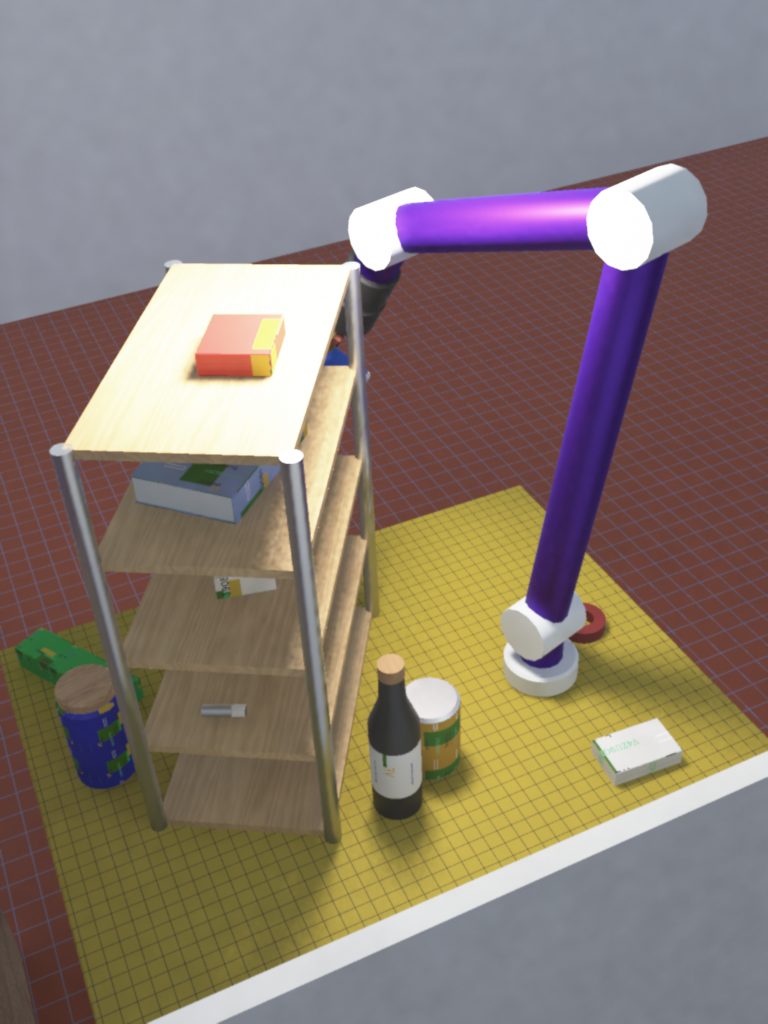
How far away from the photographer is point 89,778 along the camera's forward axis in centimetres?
136.1

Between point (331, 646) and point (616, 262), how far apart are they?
0.580 m

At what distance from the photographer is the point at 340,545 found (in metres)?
1.299

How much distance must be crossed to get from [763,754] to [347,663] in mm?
728

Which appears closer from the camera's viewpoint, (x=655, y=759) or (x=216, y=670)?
(x=216, y=670)

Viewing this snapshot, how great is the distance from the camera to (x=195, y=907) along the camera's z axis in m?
1.240

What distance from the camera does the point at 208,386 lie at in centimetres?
108.0

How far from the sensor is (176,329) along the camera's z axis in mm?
1176

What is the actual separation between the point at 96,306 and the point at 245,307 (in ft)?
9.632

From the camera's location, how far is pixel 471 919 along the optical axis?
78.9cm

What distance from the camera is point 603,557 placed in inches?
108.51

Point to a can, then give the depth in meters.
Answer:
[437, 725], 1.304 meters

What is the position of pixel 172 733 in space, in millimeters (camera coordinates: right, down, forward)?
(-238, 250, 1255)

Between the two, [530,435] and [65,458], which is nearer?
[65,458]

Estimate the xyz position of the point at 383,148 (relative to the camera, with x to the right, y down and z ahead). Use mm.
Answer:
(-2, -1370, 4200)

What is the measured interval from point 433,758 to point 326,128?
320.8 centimetres

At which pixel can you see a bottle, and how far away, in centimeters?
(394, 744), 124.1 centimeters

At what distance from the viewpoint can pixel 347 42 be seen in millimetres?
3916
